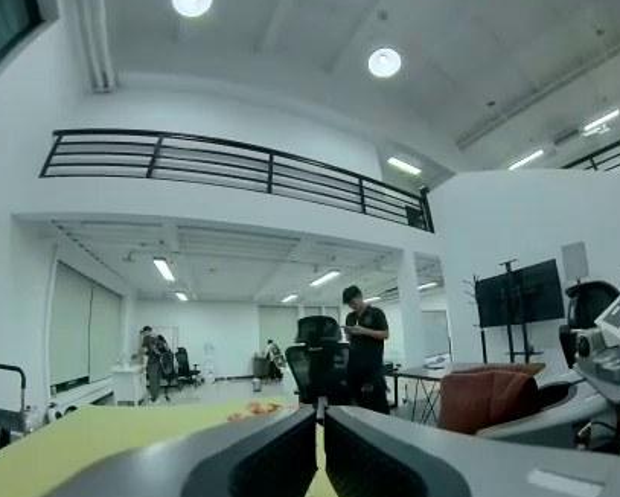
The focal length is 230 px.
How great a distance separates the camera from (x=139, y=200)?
2.318 meters

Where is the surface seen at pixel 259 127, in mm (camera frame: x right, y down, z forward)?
(-823, -2009, 3692)

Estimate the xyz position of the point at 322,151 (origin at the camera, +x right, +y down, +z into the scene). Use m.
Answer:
(0.204, -1.742, 4.107)

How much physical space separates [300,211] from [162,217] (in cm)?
166.9

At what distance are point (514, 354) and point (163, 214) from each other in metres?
4.585

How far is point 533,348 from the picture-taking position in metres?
1.973

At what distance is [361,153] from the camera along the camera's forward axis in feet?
15.172

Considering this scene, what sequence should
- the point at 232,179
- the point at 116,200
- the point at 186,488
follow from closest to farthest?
the point at 186,488 < the point at 116,200 < the point at 232,179

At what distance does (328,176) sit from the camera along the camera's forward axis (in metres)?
3.707

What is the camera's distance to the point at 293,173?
354.6 centimetres

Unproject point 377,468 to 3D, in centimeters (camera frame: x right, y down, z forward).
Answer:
(2.3, 7.5, 5.5)

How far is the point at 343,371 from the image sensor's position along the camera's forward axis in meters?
1.403

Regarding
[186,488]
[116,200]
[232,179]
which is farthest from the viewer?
[232,179]

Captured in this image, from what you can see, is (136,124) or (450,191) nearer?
(136,124)

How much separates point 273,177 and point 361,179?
1581 mm

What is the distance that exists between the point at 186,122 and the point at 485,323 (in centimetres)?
523.5

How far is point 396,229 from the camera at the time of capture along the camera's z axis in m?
3.719

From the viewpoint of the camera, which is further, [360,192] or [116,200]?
[360,192]

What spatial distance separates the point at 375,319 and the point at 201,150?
3.021m

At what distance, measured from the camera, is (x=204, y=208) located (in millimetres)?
2587

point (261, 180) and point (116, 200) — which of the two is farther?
point (261, 180)

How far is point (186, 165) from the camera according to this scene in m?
2.877

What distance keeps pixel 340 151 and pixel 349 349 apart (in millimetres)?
3849
